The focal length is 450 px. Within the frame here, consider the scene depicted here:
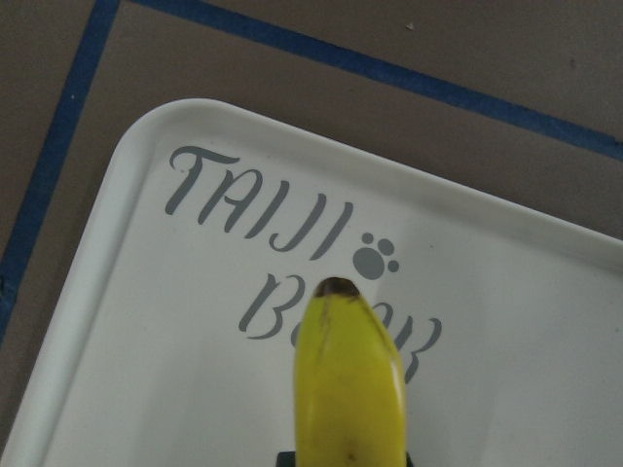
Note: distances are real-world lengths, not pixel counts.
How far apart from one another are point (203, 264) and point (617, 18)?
0.730 feet

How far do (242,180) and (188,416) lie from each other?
9.7cm

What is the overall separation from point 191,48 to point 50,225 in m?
0.094

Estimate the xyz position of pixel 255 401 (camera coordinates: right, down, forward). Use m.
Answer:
(-0.023, 0.066, 0.181)

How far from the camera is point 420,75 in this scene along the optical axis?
201mm

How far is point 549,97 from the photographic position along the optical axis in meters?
0.206

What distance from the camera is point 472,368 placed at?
19.0 cm

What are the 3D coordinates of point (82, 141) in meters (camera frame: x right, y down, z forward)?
(-0.094, -0.039, 0.185)

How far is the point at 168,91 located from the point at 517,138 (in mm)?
154

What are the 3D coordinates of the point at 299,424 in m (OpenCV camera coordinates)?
(-0.003, 0.051, 0.123)

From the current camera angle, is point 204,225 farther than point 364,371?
Yes

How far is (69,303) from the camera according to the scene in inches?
6.85

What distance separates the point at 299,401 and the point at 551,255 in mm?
136

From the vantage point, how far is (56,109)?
18.6 cm

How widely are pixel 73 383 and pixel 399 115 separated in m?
0.173

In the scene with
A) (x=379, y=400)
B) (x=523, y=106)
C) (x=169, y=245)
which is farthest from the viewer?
(x=523, y=106)

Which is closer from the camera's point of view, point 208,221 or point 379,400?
point 379,400

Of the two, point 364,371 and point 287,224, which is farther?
point 287,224

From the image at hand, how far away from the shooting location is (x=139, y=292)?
180 mm

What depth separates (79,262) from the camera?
0.574 ft

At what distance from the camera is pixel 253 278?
0.606 ft

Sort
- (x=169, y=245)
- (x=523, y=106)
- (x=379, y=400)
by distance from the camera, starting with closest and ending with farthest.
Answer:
(x=379, y=400), (x=169, y=245), (x=523, y=106)

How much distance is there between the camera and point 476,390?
190 mm
